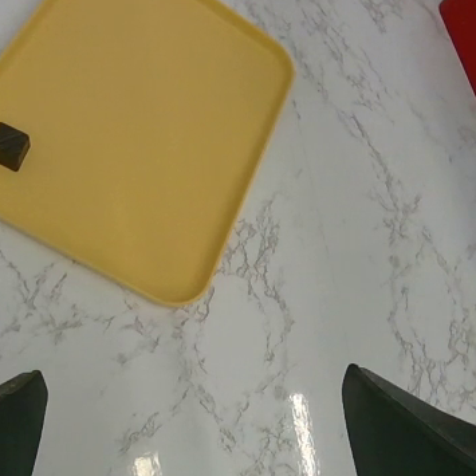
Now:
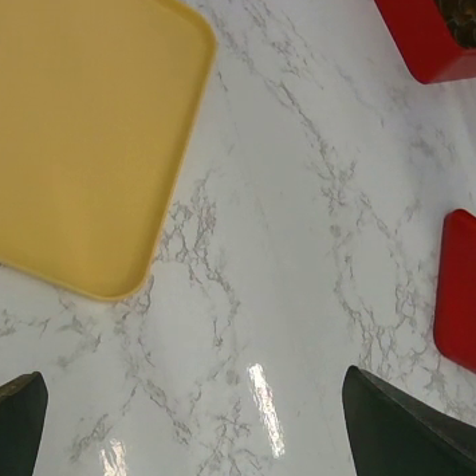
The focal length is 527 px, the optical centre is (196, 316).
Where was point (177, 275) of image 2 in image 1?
[236, 289]
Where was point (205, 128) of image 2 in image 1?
[276, 152]
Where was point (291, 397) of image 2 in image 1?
[336, 419]
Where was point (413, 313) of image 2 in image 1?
[466, 350]
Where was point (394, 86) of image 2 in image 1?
[466, 125]
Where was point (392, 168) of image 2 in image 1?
[456, 205]
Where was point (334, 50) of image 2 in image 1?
[408, 86]
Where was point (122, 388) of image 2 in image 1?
[174, 390]
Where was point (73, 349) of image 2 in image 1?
[132, 347]
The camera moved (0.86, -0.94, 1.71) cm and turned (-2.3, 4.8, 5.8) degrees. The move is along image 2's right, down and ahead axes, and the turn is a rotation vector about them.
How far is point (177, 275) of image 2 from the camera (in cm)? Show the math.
In image 1: (236, 289)
Lens distortion: small
Without the rotation = (236, 289) rotated by (2.3, -4.8, -5.8) degrees = (188, 266)
Shift in x = 188 - 177 = 11 px
Pixels from centre = 188 - 196 = -8 px
Depth = (focal length * move right - pixels from centre * move ahead) / shift = (527 * 0.86 - (-8) * 1.71) / 11 = (453.22 - (-13.68)) / 11 = 466.9 / 11 = 42.4 cm
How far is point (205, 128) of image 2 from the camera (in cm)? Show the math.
In image 1: (276, 152)
Lens distortion: small
Without the rotation = (276, 152) rotated by (2.3, -4.8, -5.8) degrees = (214, 125)
Shift in x = 214 - 205 = 9 px, too small to triangulate
Depth: about 47.3 cm
